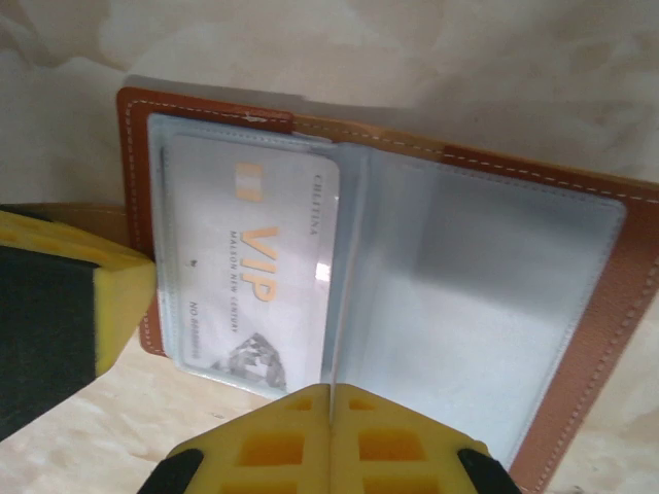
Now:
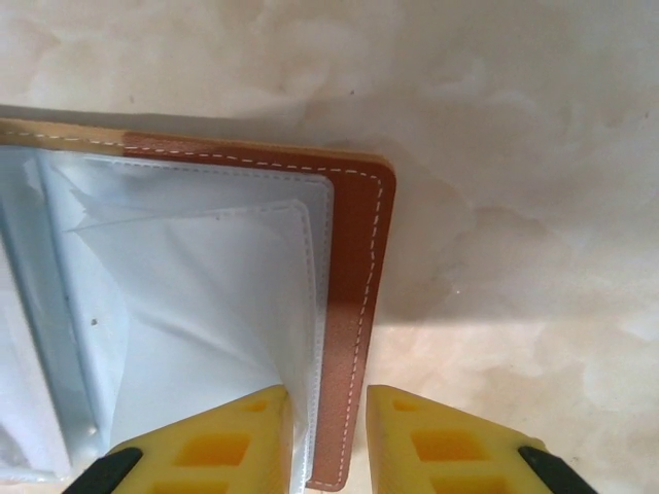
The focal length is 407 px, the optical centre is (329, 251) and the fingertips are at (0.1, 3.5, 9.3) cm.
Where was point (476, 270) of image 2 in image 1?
out of view
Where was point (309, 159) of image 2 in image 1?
[612, 184]
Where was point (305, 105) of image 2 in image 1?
[616, 135]
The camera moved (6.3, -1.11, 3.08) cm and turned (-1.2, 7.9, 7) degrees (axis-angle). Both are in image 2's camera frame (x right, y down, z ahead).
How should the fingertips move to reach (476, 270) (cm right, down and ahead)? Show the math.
Match in image 1: out of view, so can't triangulate
Depth by eye ~ 10.2 cm
Right of the camera = (x - centre x) * depth / focal length = (476 - 329) * 10.2 / 407 = 3.7 cm
Down from the camera = (y - centre y) * depth / focal length = (270 - 251) * 10.2 / 407 = 0.5 cm
Offset = (right, down, depth) - fingertips = (3.7, 0.5, 10.2) - (0.1, 3.5, 9.3) = (3.6, -3.0, 0.9) cm
Between the fingers? no
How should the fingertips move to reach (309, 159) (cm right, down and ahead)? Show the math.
Match in image 1: (612, 184)
Lens distortion: small
Corrected for the turn = (612, 184) rotated by (1.2, -7.9, -7) degrees = (527, 153)
Disparity in x = 527 - 309 = 218 px
Pixels from centre = 527 - 329 = 198 px
Depth = (focal length * move right - pixels from centre * move ahead) / disparity = (407 * 6.3 - 198 * 3.08) / 218 = (2564.1 - 609.84) / 218 = 1954.26 / 218 = 9.0 cm
Right of the camera = (x - centre x) * depth / focal length = (309 - 329) * 9.0 / 407 = -0.4 cm
Down from the camera = (y - centre y) * depth / focal length = (159 - 251) * 9.0 / 407 = -2.0 cm
Offset = (right, down, depth) - fingertips = (-0.4, -2.0, 9.0) - (0.1, 3.5, 9.3) = (-0.5, -5.5, -0.3) cm
Between the fingers? no
